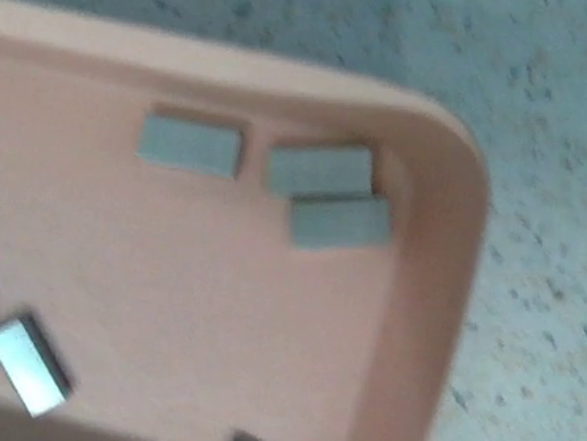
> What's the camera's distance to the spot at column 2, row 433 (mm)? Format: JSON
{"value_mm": 173}
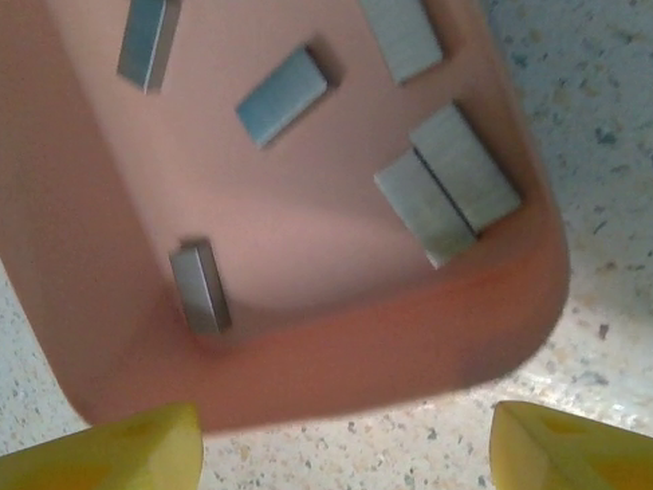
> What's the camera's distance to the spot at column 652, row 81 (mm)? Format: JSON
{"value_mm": 99}
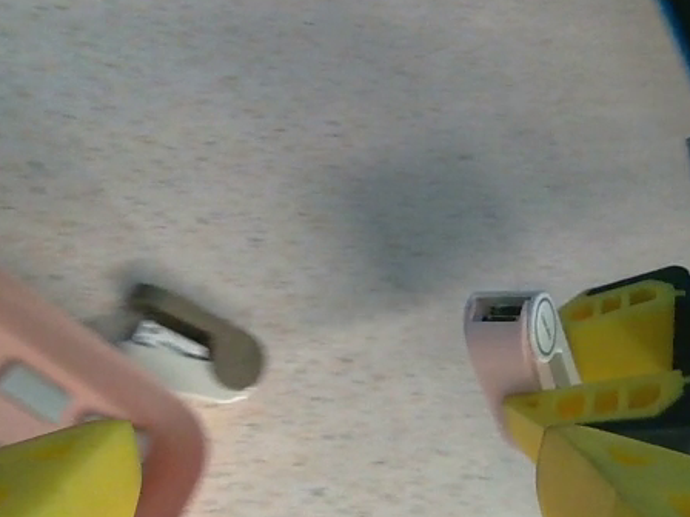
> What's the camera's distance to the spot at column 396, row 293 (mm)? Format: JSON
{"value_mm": 352}
